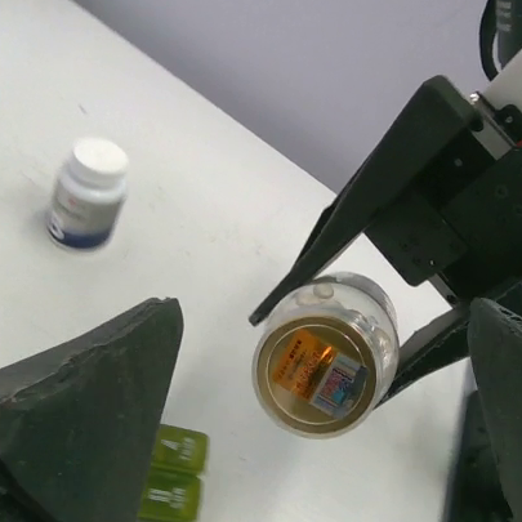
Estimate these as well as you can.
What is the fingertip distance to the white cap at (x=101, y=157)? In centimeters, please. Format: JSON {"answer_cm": 28.2}
